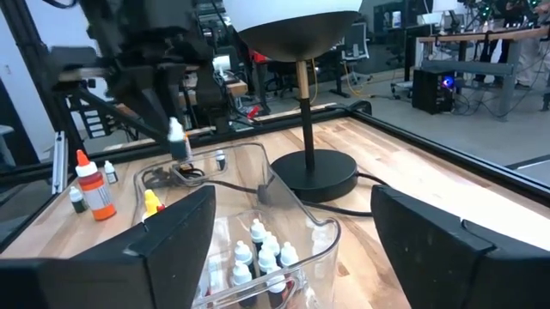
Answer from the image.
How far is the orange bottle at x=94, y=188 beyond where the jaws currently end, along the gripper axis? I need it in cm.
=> 30.0 centimeters
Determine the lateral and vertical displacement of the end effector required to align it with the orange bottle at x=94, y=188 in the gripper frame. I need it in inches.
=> left: 11.8 inches, down: 5.9 inches
